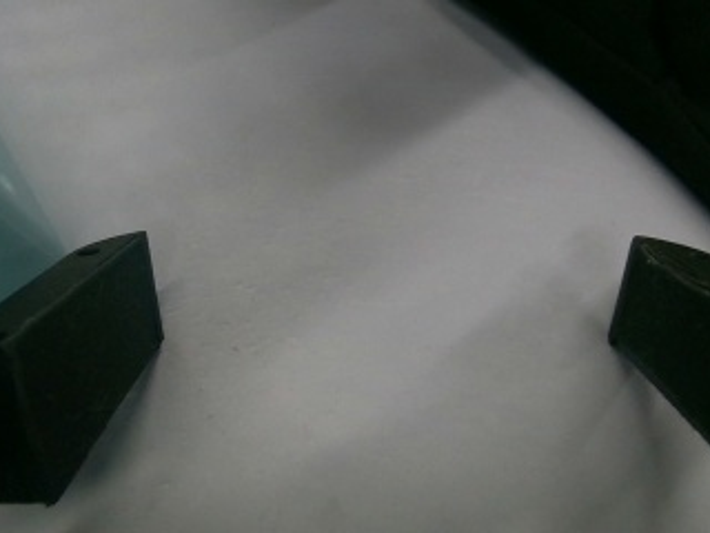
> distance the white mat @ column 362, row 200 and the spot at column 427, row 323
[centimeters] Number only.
3.2
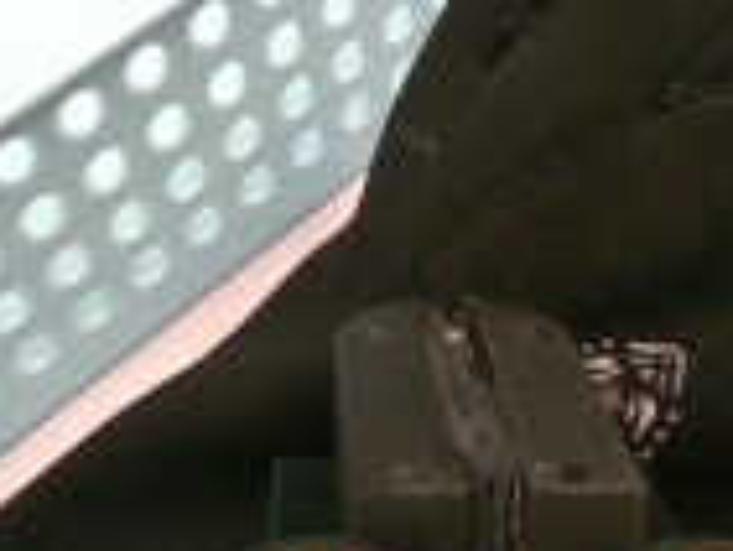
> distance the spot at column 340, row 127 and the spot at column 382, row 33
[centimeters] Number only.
2.3
